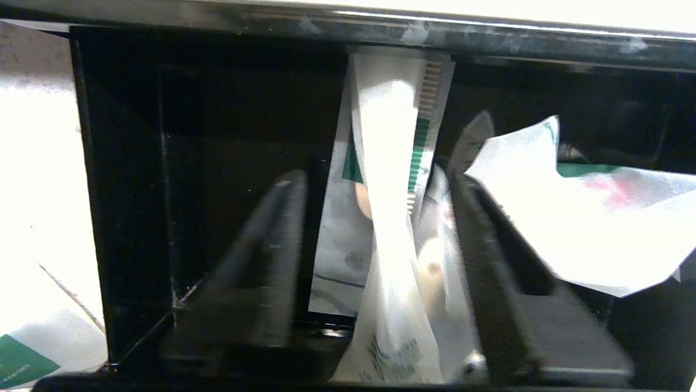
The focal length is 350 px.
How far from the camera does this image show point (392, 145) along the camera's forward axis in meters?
0.12

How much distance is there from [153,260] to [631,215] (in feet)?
0.58

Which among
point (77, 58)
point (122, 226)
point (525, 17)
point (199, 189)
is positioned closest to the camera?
point (525, 17)

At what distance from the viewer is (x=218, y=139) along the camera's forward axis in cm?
14.4

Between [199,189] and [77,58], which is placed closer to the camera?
[77,58]

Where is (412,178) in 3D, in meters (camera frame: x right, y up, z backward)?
(0.025, 0.009, -0.138)

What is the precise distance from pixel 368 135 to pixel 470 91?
1.80 inches

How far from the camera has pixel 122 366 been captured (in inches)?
5.23

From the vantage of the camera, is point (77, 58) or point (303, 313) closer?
point (77, 58)

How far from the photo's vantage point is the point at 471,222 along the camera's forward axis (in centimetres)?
10.5

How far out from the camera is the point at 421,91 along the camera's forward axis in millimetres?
127

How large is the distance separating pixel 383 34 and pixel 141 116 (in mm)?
99

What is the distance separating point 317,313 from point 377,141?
0.281 feet

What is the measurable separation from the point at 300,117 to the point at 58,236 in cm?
13.9

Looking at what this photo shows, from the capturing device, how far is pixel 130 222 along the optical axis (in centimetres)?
13.2

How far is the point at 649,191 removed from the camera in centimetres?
11.4

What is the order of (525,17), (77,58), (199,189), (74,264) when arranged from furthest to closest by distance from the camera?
(74,264), (199,189), (77,58), (525,17)

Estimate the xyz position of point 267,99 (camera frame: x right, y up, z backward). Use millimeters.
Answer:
(-32, 40, -139)

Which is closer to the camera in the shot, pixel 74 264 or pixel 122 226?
pixel 122 226

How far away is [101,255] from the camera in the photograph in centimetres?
12.1

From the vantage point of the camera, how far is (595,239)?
0.11 meters

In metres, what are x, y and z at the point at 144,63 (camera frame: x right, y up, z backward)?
(-0.075, 0.051, -0.130)
